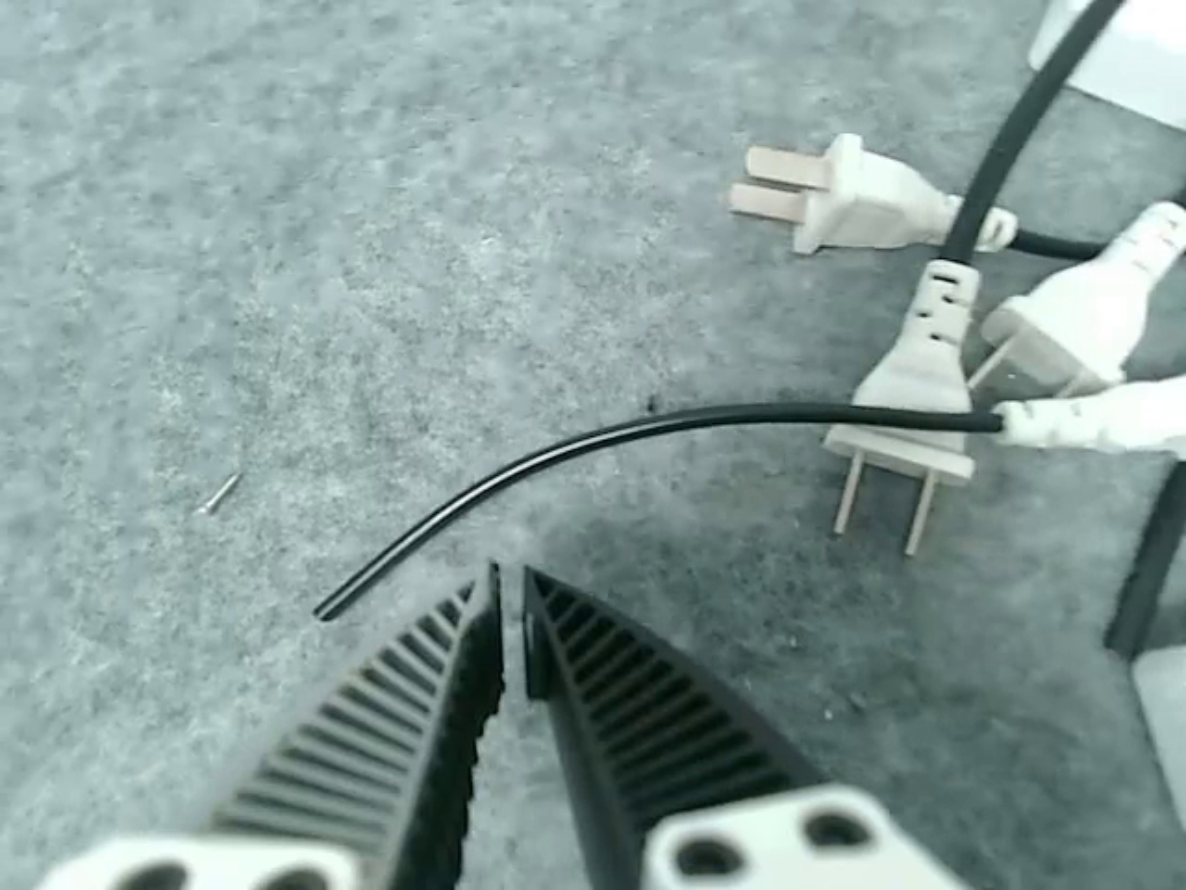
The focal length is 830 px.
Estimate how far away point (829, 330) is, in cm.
16.4
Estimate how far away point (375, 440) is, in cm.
16.6
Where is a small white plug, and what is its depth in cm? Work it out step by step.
Location: (1068, 334)
Opposite edges: (1061, 271), (1122, 366)
Size in the image = √((1122 − 1061)² + (366 − 271)²) = 113 px
Physical size ≈ 2.0 cm
Distance = focal length × physical size / size in the image = 830 × 2.0 / 113 = 14.7 cm
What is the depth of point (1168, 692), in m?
0.14
